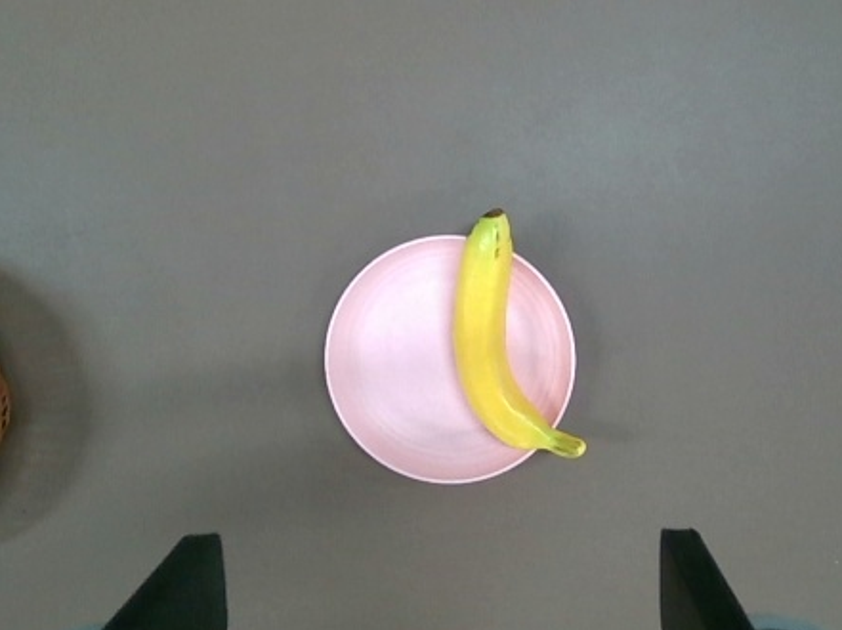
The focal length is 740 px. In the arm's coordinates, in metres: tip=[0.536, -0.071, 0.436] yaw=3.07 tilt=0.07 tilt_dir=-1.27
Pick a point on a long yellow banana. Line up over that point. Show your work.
Long yellow banana: at (497, 398)
Going straight down, the gripper lands at: (486, 331)
Offset right in the picture: about 0.007 m
Offset up in the picture: about -0.052 m
Picture right, in the arm's axes = (cos(yaw), sin(yaw)) = (cos(3.07), sin(3.07)) = (-0.997, 0.072)
Picture up, in the arm's axes = (-sin(yaw), cos(yaw)) = (-0.072, -0.997)
Move = offset right * picture right + offset up * picture up = 0.007 * (-0.997, 0.072) + (-0.052) * (-0.072, -0.997) = (-0.003, 0.052) m
New position = tip + move = (0.536, -0.071) + (-0.003, 0.052) = (0.533, -0.019) m
Length of the move = sqrt((-0.003)^2 + 0.052^2) = 0.052 m
Lined up before moving (within 0.02 m)? 0.052 >= 0.02, so no
